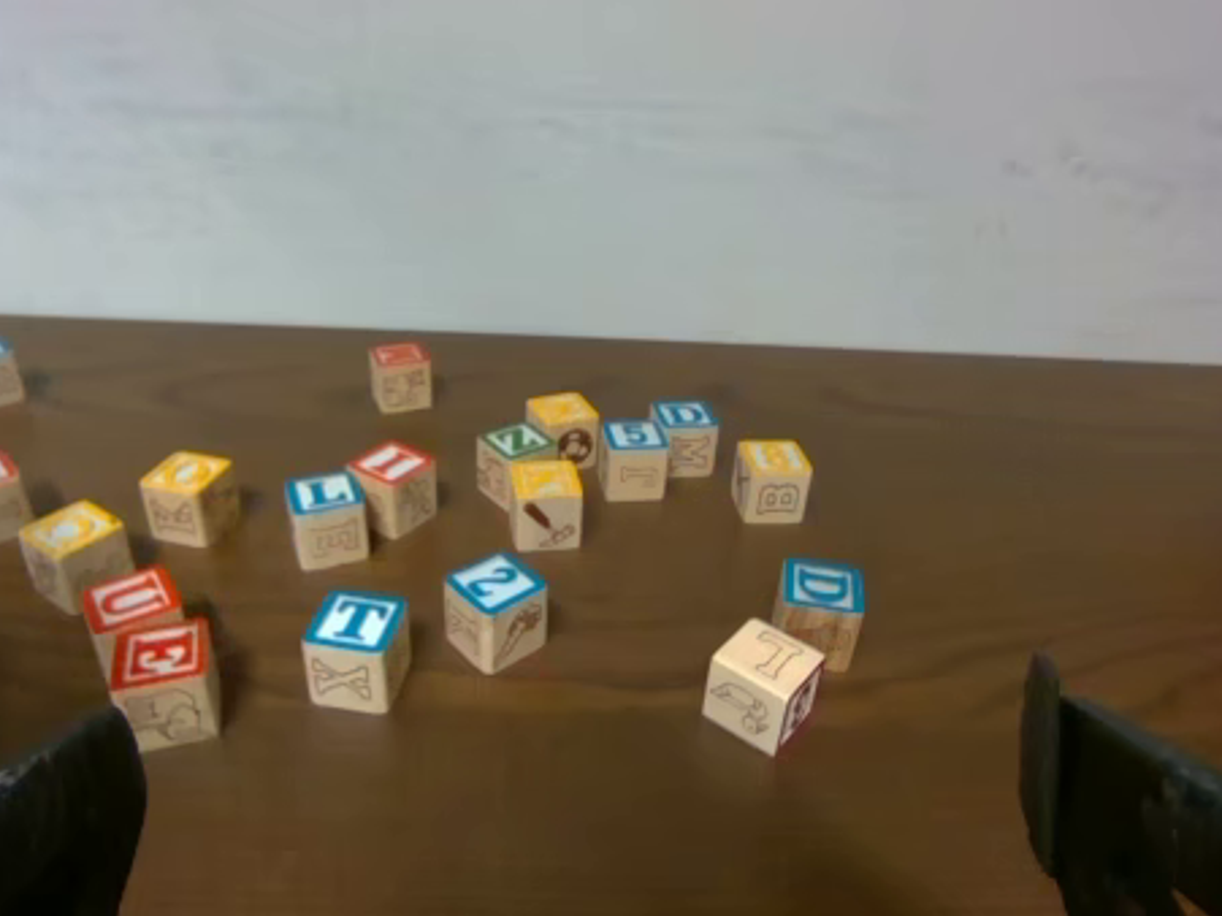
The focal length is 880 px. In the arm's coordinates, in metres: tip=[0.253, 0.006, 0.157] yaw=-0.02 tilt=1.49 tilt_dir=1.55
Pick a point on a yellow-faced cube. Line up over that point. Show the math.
Yellow-faced cube: pixel (773, 467)
Going straight down, the gripper lands: below the picture
Error right in the picture ~ 0.096 m
Error up in the picture ~ 0.306 m
Picture right, in the arm's axes = (cos(yaw), sin(yaw)) = (cos(-0.02), sin(-0.02)) = (1.000, -0.020)
Picture up, in the arm's axes = (-sin(yaw), cos(yaw)) = (0.020, 1.000)
Move = error right * picture right + error up * picture up = 0.096 * (1.000, -0.020) + 0.306 * (0.020, 1.000) = (0.102, 0.304) m
Target = tip + move = (0.253, 0.006) + (0.102, 0.304) = (0.355, 0.310) m
Distance to move = sqrt(0.102**2 + 0.304**2) = 0.321 m
Lined up already (within 0.02 m)? 0.321 >= 0.02, so no
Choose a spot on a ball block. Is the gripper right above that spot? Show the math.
Ball block: pixel (356, 651)
Going straight down, the gripper lands: below the picture
Error right in the picture ~ -0.073 m
Error up in the picture ~ 0.169 m
Picture right, in the arm's axes = (cos(yaw), sin(yaw)) = (cos(-0.02), sin(-0.02)) = (1.000, -0.020)
Picture up, in the arm's axes = (-sin(yaw), cos(yaw)) = (0.020, 1.000)
Move = error right * picture right + error up * picture up = -0.073 * (1.000, -0.020) + 0.169 * (0.020, 1.000) = (-0.070, 0.170) m
Target = tip + move = (0.253, 0.006) + (-0.070, 0.170) = (0.183, 0.176) m
Distance to move = sqrt((-0.070)**2 + 0.170**2) = 0.184 m
Lined up (within 0.02 m)? 0.184 >= 0.02, so no
